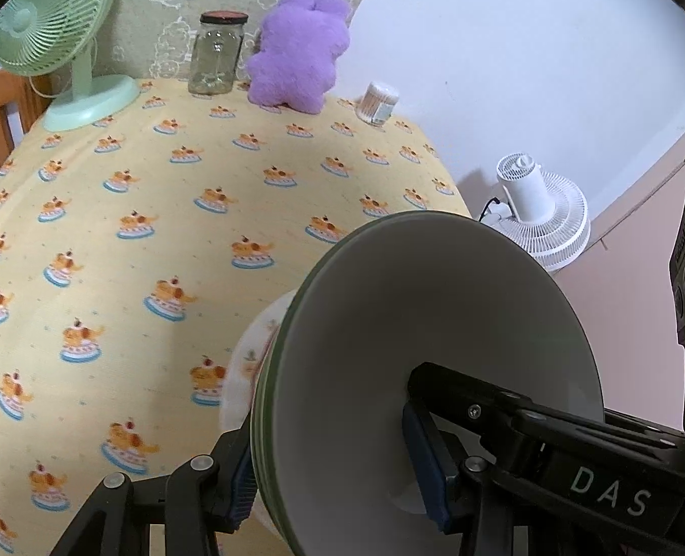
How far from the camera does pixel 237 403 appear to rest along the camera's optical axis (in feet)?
0.509

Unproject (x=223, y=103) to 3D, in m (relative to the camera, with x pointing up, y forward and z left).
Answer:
(0.269, 0.391, 0.174)

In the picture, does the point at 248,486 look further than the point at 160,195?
No

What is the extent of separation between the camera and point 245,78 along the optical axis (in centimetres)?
44.4

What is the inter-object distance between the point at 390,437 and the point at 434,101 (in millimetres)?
653

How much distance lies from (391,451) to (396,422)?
0.012m

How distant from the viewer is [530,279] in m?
0.107

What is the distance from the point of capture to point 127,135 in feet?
0.975

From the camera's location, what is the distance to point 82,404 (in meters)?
0.146

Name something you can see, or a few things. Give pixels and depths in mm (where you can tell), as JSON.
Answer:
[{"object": "glass jar", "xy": [217, 52]}, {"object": "purple plush toy", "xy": [301, 50]}, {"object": "table", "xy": [134, 221], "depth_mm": 238}, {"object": "plate", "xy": [251, 368], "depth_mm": 169}, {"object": "cotton-swab tub", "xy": [378, 102], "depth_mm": 464}, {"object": "green desk fan", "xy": [63, 46]}]

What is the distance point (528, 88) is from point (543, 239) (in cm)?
36.0

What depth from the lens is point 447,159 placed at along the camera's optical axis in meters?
0.700

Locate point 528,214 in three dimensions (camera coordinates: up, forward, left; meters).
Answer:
(0.157, 0.606, -0.418)

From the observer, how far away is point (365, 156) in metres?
0.423

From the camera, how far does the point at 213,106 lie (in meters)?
0.380

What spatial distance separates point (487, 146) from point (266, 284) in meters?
0.686

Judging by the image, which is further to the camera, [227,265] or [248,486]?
[227,265]

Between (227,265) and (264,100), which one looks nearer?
(227,265)
